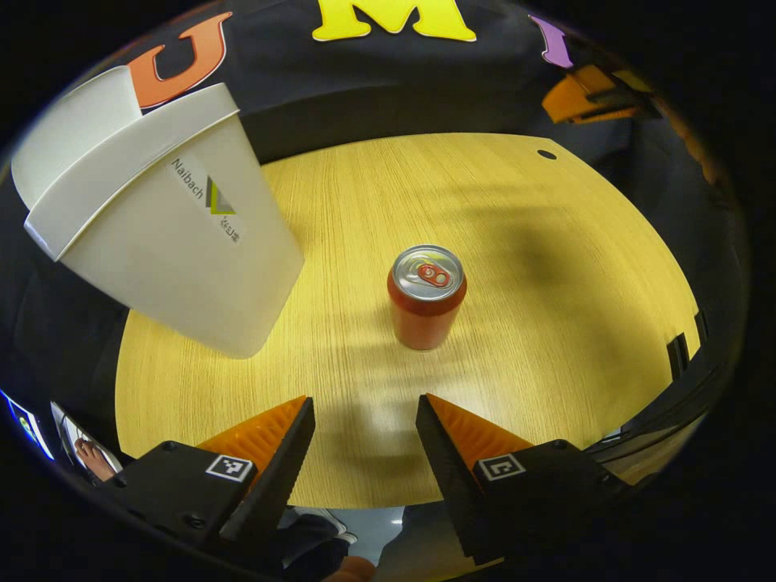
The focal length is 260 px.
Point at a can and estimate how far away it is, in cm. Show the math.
Position in the image: (424, 277)
Edge pixels: (392, 301), (465, 291)
Apparent size = sqrt((465 - 392)^2 + (301 - 291)^2) = 74 px
Physical size ≈ 5.3 cm
Distance from the camera = focal length * physical size / apparent size = 260 * 5.3 / 74 = 18.6 cm
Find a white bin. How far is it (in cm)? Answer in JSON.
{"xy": [201, 273], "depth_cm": 17.8}
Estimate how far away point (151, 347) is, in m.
0.294
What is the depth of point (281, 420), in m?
0.114
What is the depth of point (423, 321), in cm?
18.4
